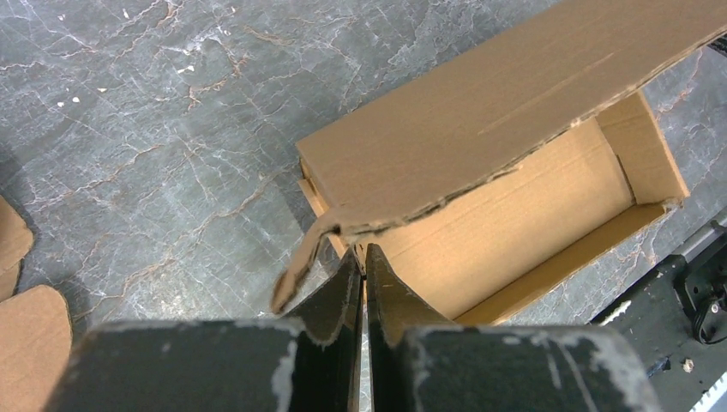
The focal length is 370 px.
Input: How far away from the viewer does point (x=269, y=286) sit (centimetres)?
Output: 22.0 centimetres.
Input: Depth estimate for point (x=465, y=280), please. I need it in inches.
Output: Looks like 10.1 inches.
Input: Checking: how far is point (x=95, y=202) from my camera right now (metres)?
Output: About 0.196 metres.
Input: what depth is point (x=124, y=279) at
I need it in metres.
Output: Looks like 0.198 metres.
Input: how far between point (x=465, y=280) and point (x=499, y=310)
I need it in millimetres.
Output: Best guess: 29 millimetres.
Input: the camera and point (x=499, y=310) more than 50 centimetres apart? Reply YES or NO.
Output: NO
